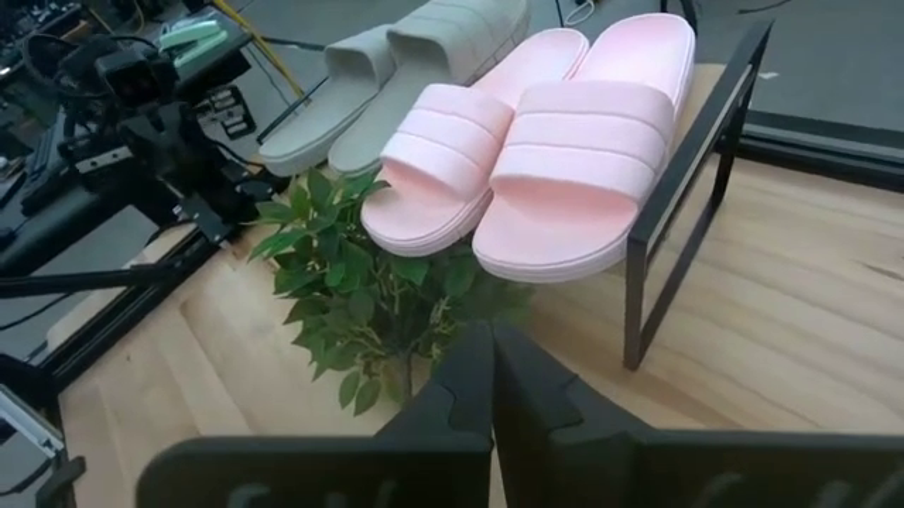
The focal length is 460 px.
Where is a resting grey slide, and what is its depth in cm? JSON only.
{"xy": [359, 57], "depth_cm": 46.3}
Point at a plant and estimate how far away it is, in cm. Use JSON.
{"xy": [384, 305], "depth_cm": 35.5}
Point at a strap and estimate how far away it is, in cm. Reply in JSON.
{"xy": [444, 146], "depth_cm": 31.8}
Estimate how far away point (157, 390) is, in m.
0.573
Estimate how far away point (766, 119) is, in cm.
154.8
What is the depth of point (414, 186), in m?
0.344
